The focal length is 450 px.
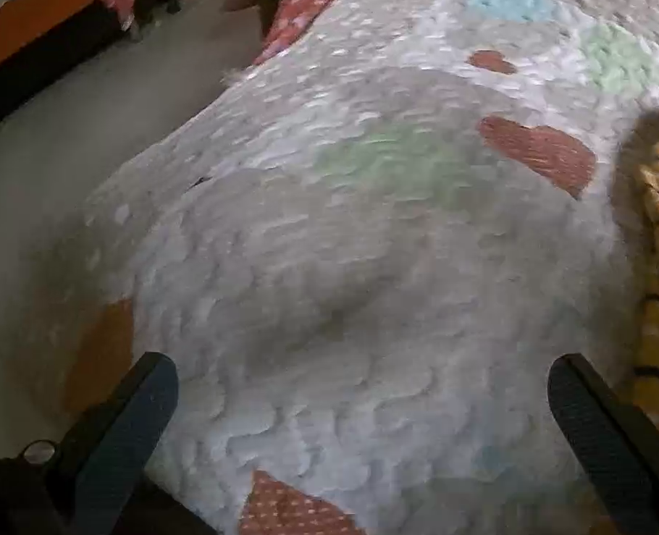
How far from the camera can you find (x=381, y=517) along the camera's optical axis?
0.573 ft

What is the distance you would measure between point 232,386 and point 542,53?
41.8 cm

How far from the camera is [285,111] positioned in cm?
34.1

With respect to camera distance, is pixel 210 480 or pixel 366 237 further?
pixel 366 237

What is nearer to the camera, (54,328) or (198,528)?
(198,528)

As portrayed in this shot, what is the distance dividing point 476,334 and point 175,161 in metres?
0.246

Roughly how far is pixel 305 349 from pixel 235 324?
0.129 feet

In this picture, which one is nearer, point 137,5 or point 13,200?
point 13,200

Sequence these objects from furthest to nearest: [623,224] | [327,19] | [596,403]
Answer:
1. [327,19]
2. [623,224]
3. [596,403]

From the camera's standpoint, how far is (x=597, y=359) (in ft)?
0.595

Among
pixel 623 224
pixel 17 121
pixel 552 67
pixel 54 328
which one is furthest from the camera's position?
pixel 17 121

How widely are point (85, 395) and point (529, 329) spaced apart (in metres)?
0.256

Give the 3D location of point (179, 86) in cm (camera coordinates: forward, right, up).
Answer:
(122.3, -46.7, 53.8)

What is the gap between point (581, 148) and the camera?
0.286 metres

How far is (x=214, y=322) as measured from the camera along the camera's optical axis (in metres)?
0.226

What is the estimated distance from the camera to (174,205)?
277 mm

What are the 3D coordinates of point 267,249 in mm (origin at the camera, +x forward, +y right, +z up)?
(238, -33, 9)

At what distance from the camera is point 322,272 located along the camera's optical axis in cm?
22.6

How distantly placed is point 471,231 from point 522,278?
0.039 meters

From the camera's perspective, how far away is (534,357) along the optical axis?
189 millimetres

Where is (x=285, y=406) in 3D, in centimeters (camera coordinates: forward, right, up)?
(19.9, -2.1, -6.5)

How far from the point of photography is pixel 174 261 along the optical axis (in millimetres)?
251

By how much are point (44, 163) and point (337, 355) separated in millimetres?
1246
